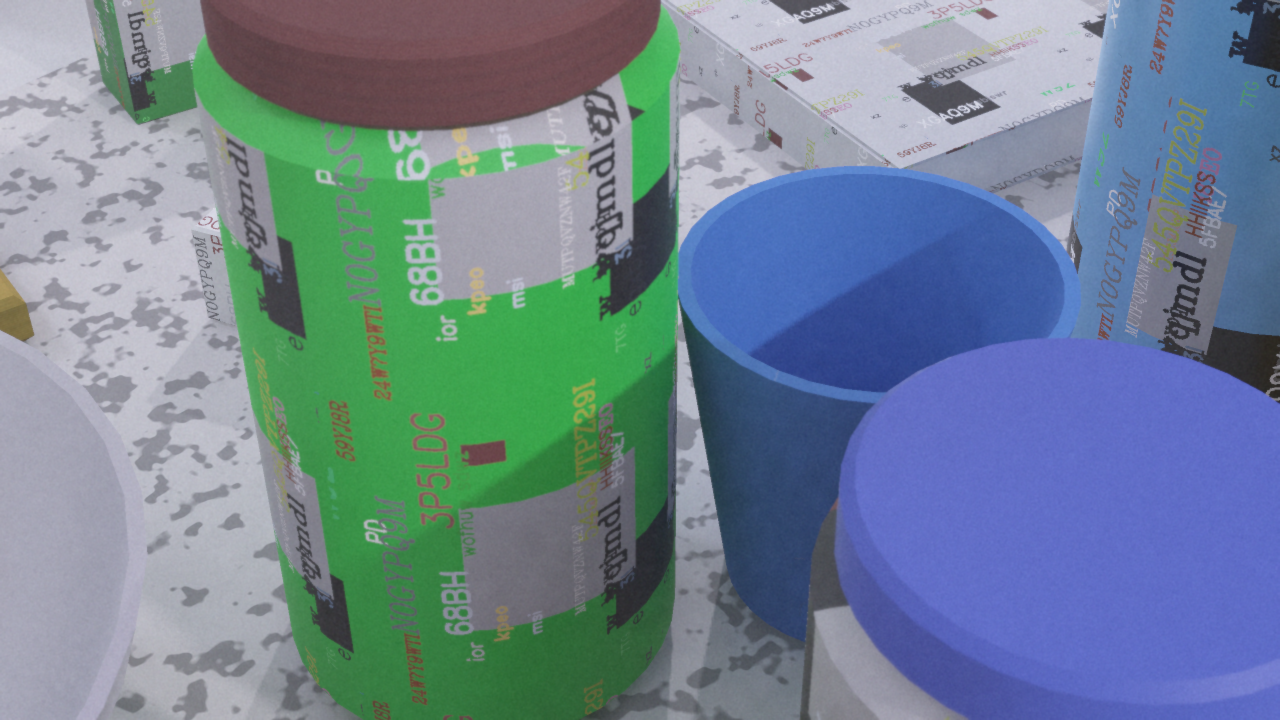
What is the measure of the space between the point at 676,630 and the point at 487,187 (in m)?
0.14

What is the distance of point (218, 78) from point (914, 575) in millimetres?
132

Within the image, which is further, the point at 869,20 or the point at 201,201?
the point at 869,20

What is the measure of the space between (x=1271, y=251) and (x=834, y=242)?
9.1cm

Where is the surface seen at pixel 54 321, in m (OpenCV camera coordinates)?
(-0.147, -0.010, 0.458)

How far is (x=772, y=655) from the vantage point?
0.37 metres

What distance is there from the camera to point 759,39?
0.53m

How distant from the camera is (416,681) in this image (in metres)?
0.34

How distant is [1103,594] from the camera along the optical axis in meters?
0.23

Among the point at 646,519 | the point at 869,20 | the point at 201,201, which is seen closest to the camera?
the point at 646,519

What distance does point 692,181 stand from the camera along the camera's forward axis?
507 millimetres

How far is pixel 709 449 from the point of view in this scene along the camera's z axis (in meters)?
0.36

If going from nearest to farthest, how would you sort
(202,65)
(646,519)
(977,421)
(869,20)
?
(977,421), (202,65), (646,519), (869,20)

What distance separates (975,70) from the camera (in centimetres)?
51.4

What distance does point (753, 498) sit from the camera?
349 mm

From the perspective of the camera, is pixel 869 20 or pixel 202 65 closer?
pixel 202 65

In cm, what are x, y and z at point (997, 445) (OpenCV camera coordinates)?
(5.1, 1.2, 25.8)

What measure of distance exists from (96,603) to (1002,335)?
0.18 metres

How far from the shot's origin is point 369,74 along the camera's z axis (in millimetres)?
259

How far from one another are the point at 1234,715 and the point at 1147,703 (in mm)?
12

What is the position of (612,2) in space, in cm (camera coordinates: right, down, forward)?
(-0.4, -5.3, 26.9)

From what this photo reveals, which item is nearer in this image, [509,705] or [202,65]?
[202,65]

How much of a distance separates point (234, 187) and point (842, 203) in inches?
5.47
